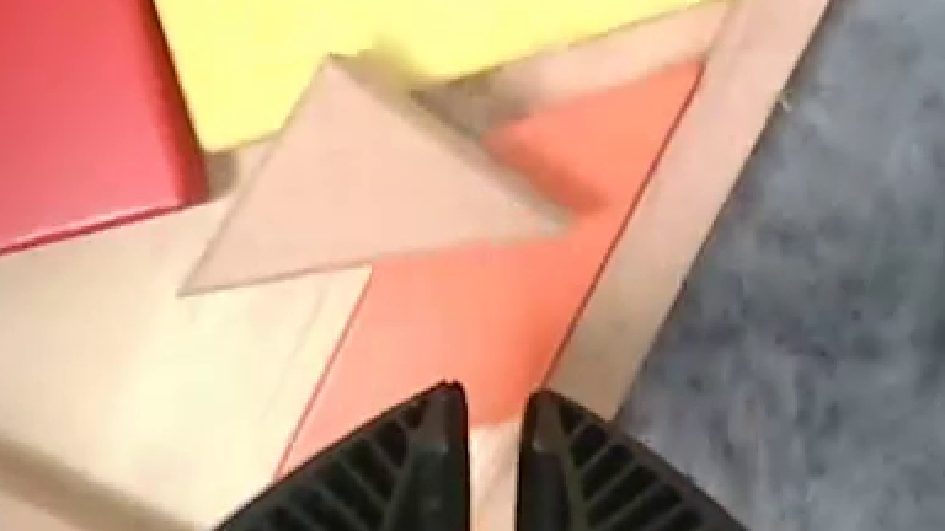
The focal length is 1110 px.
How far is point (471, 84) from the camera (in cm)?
14.1
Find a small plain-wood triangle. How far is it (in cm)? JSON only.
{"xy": [367, 178], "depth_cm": 13.9}
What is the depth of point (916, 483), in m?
0.149
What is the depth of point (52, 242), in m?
0.148
